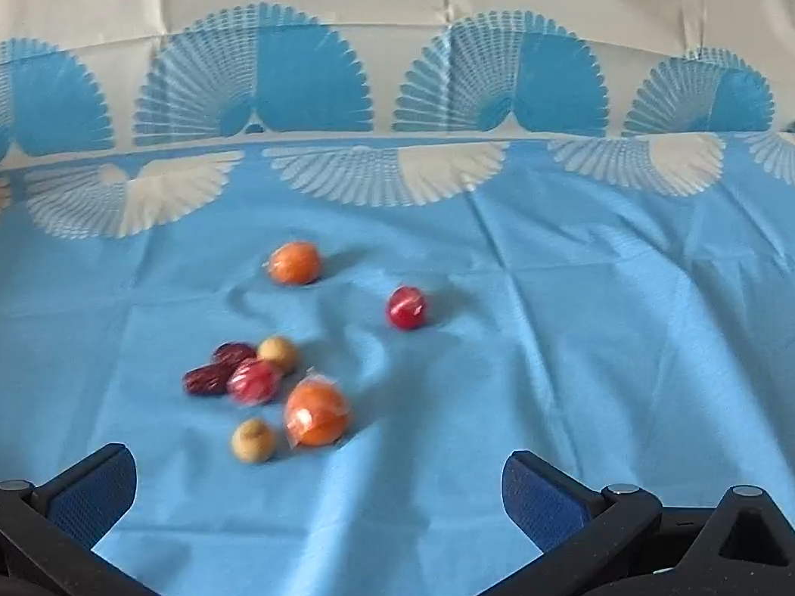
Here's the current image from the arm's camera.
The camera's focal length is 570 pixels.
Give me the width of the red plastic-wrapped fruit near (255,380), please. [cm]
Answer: 3.0 cm
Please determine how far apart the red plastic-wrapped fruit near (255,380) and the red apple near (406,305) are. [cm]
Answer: 12.2 cm
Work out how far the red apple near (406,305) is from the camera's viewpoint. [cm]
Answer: 40.6 cm
